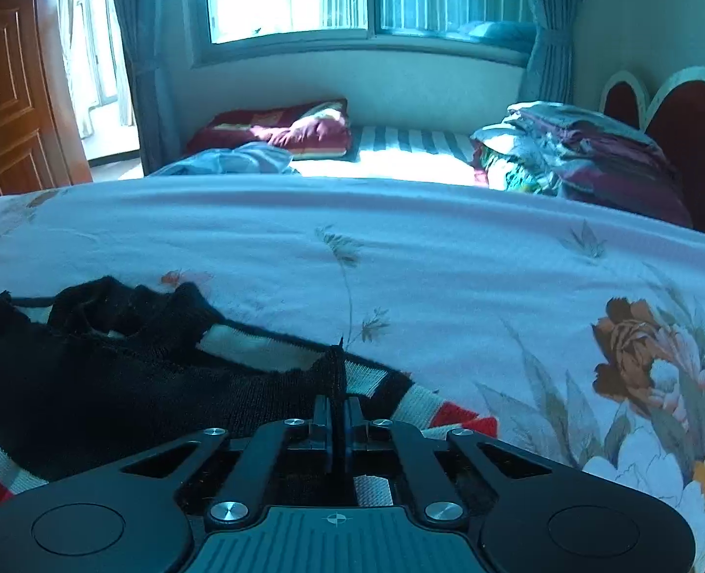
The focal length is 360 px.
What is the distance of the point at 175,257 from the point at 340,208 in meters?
0.156

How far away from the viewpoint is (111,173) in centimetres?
247.4

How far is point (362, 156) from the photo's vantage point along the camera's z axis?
1.272 metres

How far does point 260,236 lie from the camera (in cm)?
30.6

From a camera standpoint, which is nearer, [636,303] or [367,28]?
[636,303]

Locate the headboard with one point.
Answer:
(679, 125)

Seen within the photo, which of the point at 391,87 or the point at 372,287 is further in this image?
the point at 391,87

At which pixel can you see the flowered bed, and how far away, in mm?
[435, 253], 284 mm

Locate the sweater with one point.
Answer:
[92, 395]

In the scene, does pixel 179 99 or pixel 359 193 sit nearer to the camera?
pixel 359 193

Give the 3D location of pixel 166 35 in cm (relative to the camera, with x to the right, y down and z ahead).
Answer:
(-90.3, -129.5, 134.1)

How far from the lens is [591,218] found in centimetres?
32.7

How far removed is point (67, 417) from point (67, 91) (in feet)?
9.166

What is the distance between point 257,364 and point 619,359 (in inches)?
9.40

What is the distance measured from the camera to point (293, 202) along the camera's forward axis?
1.153 ft

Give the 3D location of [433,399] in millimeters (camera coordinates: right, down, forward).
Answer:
(43, 59, 182)

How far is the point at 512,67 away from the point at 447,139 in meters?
0.535

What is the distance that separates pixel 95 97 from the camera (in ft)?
9.379

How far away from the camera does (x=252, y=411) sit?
0.462ft

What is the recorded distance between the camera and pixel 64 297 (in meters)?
0.233
